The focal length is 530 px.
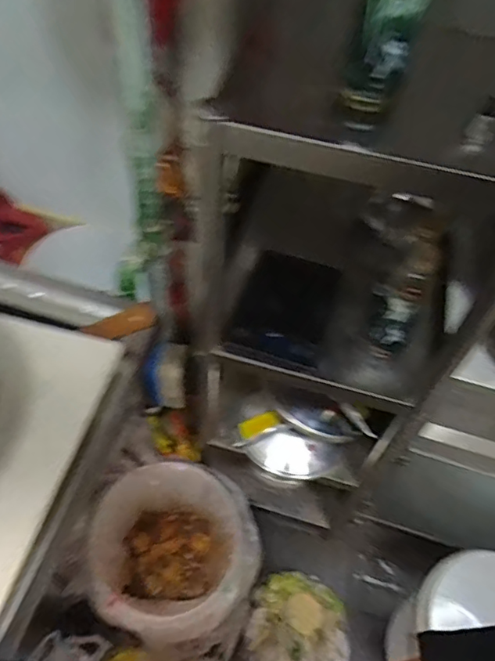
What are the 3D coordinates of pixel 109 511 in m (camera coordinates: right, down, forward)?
(-0.309, 0.400, 1.179)

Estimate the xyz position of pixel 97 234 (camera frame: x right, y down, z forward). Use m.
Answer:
(-0.353, -0.226, 1.221)

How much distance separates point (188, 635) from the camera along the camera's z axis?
3.492ft

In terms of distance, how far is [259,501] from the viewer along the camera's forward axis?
144.7cm

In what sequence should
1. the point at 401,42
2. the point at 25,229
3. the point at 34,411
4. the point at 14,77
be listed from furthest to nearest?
the point at 25,229
the point at 14,77
the point at 34,411
the point at 401,42

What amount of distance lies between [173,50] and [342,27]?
46.4cm

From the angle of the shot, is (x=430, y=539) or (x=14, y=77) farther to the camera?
(x=430, y=539)

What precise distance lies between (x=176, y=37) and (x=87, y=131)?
0.395 m

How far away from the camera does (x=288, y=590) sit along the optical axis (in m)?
1.341

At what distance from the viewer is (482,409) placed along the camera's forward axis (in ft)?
2.978

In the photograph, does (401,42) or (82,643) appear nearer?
(401,42)

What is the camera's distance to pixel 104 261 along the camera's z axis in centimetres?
124.4

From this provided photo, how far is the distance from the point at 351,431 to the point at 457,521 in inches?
21.09

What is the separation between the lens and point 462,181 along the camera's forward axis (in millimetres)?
521

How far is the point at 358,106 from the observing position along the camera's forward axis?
1.852ft

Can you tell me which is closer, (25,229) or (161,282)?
(161,282)

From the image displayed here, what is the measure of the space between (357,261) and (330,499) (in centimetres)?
63.0

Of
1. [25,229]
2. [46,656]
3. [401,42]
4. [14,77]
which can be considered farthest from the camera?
[25,229]

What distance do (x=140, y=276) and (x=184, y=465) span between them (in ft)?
1.422

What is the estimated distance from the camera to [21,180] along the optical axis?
50.40 inches

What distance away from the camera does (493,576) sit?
3.752 feet

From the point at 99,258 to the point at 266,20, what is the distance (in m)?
0.647

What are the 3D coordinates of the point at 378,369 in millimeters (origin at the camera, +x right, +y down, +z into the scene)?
(214, 63, 887)
